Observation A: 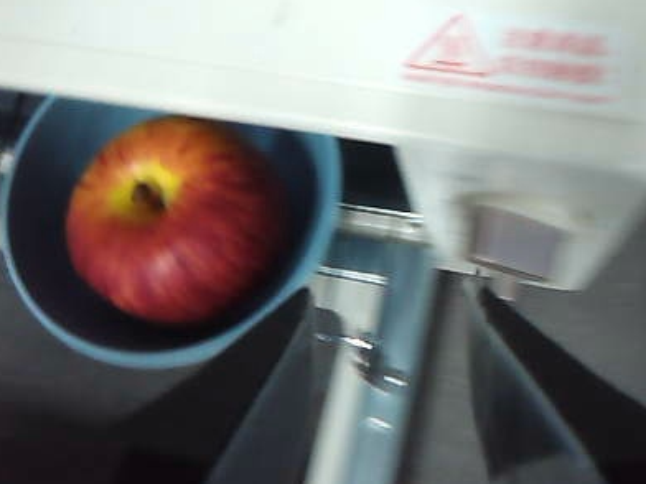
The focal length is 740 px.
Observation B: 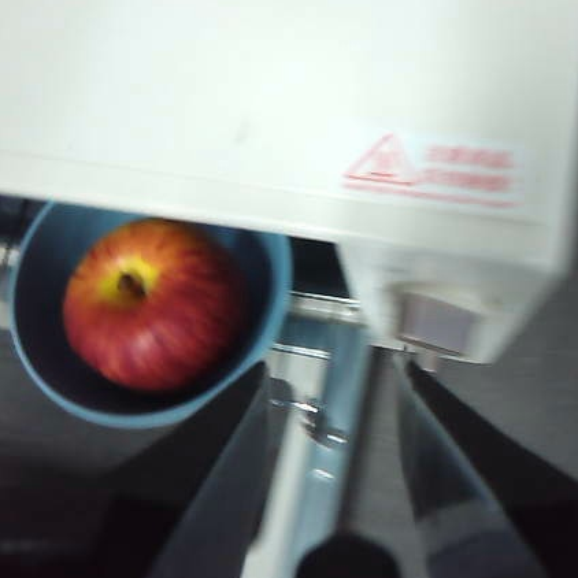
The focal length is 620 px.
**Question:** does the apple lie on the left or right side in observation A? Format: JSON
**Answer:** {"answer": "left"}

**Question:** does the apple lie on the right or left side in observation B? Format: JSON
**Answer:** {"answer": "left"}

